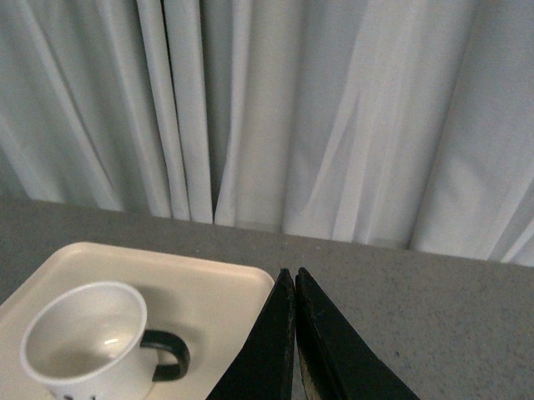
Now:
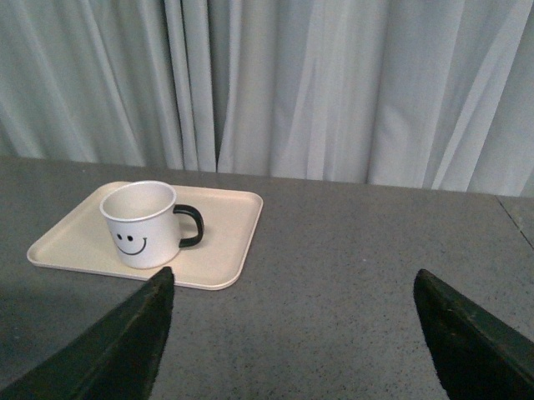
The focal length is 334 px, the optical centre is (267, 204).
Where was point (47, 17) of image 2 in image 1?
out of view
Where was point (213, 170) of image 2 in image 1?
[209, 221]
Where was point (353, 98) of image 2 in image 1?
[404, 142]
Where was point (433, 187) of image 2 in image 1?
[503, 259]
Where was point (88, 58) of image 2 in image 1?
[38, 75]
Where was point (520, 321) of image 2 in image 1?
out of view
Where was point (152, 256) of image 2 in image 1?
out of view
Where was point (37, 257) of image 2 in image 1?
out of view
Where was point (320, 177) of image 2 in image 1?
[350, 238]
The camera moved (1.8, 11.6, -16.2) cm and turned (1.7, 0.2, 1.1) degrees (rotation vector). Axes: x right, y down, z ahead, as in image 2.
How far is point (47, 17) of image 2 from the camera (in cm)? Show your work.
In image 1: out of view, so can't triangulate
Depth by eye ~ 58.9 cm
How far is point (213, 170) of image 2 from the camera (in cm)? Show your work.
In image 1: (209, 221)
Lens distortion: small
Without the rotation = (209, 221) rotated by (-1.7, -0.2, -1.1) degrees = (208, 232)
Disparity in y = 232 - 170 = 62 px
Pixels from centre = 232 - 204 = 28 px
Depth = (focal length * move down - pixels from centre * move ahead) / disparity = (334 * 11.6 - 28 * (-16.2)) / 62 = (3874.4 - (-453.6)) / 62 = 4328 / 62 = 69.8 cm
